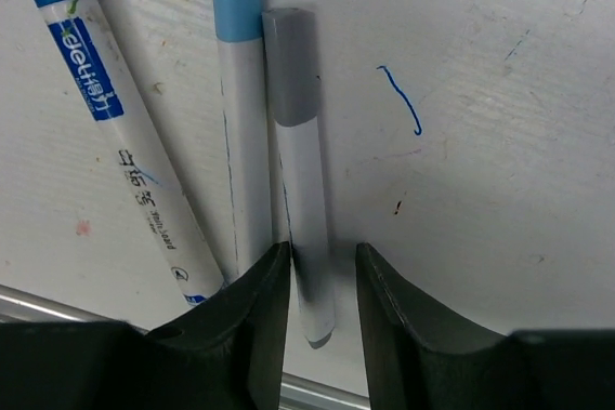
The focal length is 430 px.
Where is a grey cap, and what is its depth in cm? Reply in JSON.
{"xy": [289, 27], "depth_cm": 11.0}
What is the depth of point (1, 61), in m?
0.134
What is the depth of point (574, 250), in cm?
13.8
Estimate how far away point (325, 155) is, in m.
0.134
